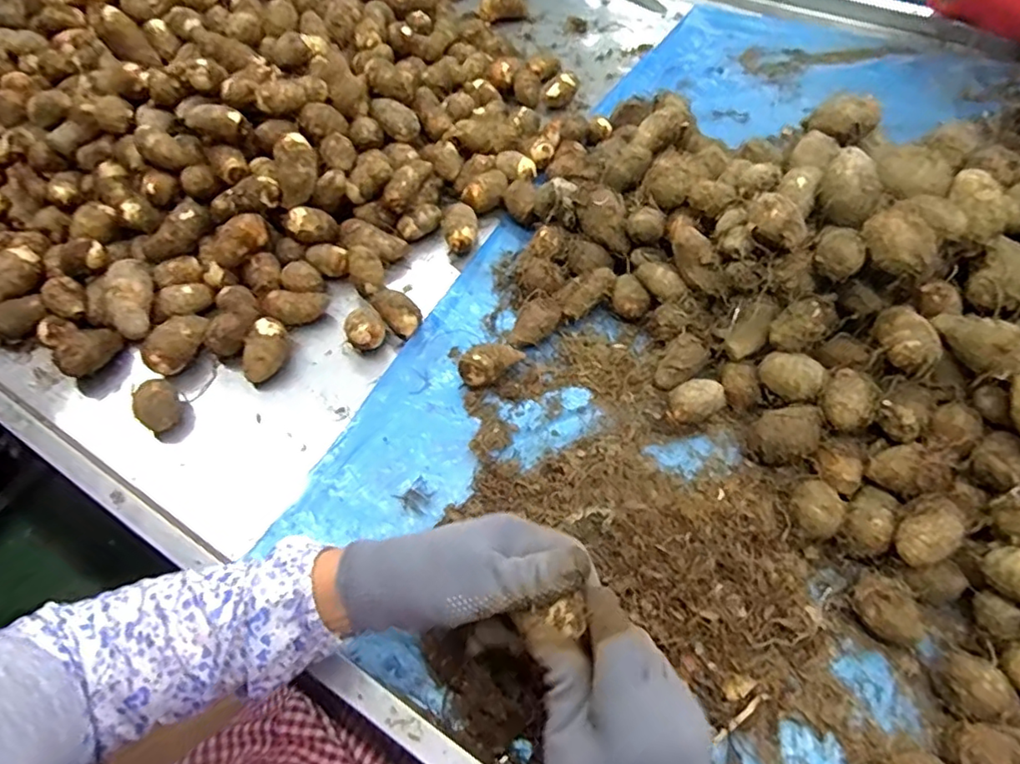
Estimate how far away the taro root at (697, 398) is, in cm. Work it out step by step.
Opposite edges: (667, 401), (726, 401)
Real span ~ 5.0 cm
Span in the image = 726 - 667 = 59 px
Focal length ~ 580 px
Depth = focal length * real span / span in the image = 580 * 5.0 / 59 = 49.2 cm
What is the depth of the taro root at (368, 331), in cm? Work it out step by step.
Opposite edges: (365, 305), (365, 352)
Real span ~ 4.4 cm
Span in the image = 352 - 305 = 47 px
Depth = focal length * real span / span in the image = 580 * 4.4 / 47 = 54.3 cm
